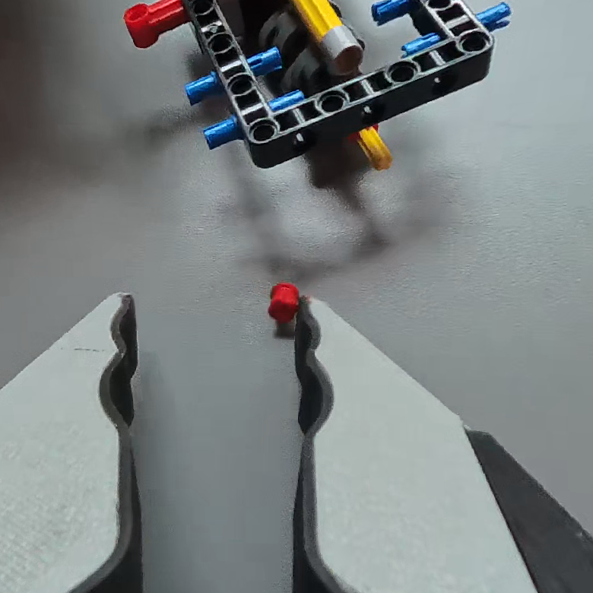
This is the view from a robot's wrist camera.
The spot at (212, 440) appears at a camera distance of 0.149 metres.
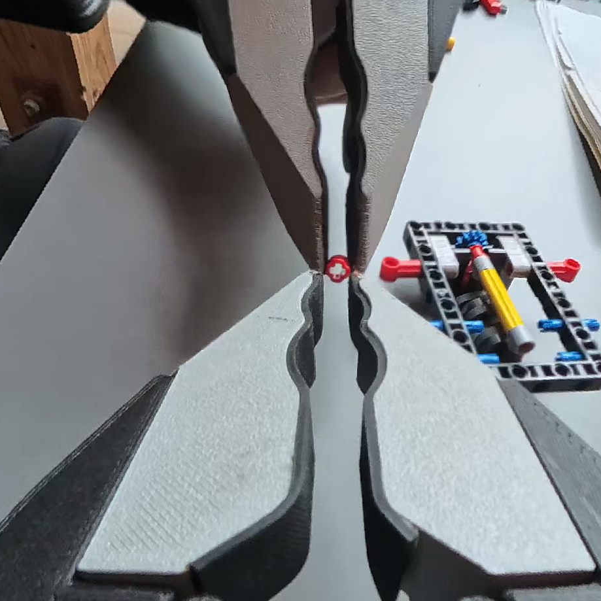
The spot at (85, 561) appears at a camera distance of 0.065 metres.
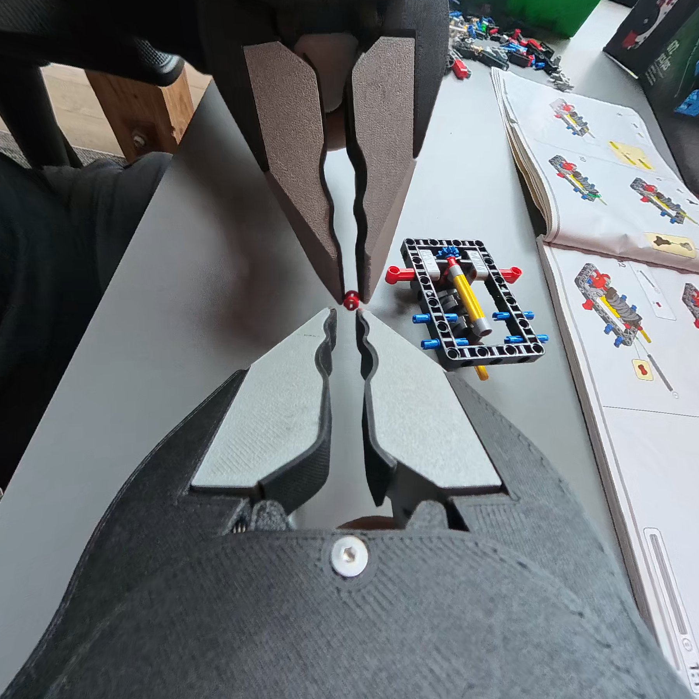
The spot at (93, 516) appears at a camera distance of 0.129 metres.
